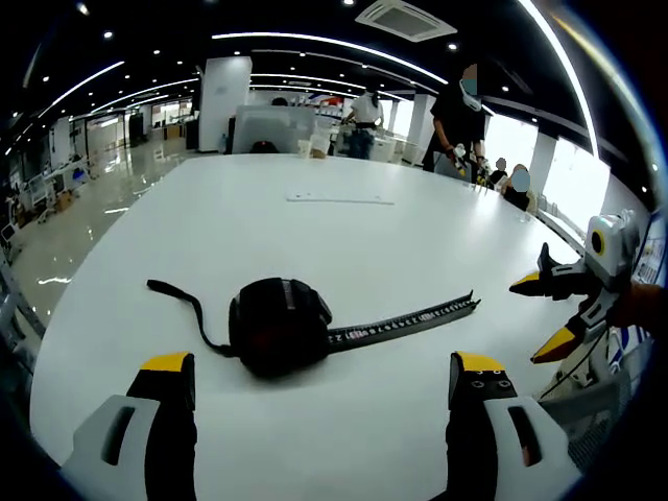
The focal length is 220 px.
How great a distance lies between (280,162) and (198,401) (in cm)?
89.8

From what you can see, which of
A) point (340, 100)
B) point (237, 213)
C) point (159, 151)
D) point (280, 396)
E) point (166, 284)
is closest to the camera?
point (280, 396)

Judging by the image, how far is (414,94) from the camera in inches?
188.42

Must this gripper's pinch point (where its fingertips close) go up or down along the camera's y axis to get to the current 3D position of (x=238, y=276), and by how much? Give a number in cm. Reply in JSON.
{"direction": "up", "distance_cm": 2.7}

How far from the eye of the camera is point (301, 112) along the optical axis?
99.4 centimetres

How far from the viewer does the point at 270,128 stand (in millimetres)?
999

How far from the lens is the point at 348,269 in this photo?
343 mm

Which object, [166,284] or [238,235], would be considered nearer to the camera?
[166,284]

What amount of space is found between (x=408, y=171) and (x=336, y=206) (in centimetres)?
81.4

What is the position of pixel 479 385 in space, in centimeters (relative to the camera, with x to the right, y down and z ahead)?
(6.4, 5.6, 6.4)

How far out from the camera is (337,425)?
0.157m

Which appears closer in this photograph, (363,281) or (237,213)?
(363,281)

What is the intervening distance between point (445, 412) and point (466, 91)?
196.1cm

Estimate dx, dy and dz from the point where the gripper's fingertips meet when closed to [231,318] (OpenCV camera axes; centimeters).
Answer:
(-8.5, -0.4, 5.0)

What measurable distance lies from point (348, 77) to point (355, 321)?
702.4cm

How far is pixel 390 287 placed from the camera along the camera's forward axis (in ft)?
1.051

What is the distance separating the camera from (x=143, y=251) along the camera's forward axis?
300 mm

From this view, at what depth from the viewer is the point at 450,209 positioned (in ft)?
2.332

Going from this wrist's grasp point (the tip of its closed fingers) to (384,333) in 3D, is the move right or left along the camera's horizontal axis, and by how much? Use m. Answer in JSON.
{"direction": "right", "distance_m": 0.060}

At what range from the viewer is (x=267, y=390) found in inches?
6.94

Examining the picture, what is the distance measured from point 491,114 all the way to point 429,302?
657.0cm

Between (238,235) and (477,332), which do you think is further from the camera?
(238,235)

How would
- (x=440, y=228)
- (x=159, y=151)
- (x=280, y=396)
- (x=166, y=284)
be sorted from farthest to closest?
(x=159, y=151)
(x=440, y=228)
(x=166, y=284)
(x=280, y=396)

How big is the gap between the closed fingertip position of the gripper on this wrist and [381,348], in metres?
0.140

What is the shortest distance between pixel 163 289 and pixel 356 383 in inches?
10.69

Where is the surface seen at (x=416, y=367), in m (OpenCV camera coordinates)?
(0.100, 0.130, 0.213)

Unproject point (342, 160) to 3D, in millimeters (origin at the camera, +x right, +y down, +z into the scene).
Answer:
(69, -484, 1065)
